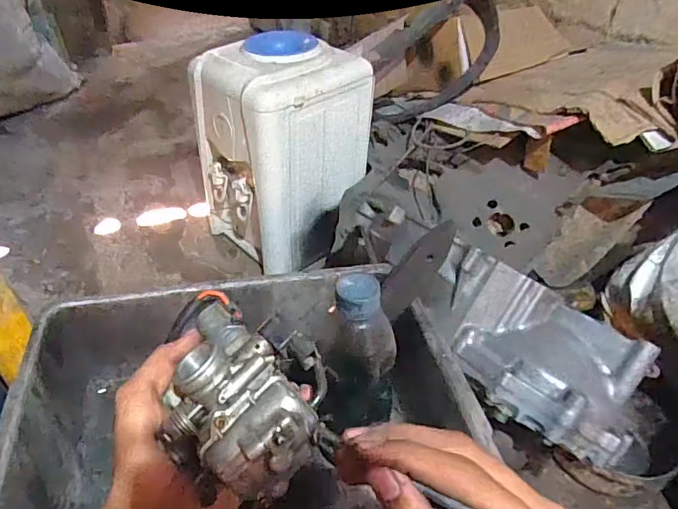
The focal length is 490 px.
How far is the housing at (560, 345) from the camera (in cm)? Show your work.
Opposite edges: (453, 239), (643, 472)
Actual size ~ 38.8 cm
Size in the image = sqrt((643 - 453)**2 + (472 - 239)**2) = 301 px
Depth = focal length * actual size / size in the image = 490 * 38.8 / 301 = 63.2 cm
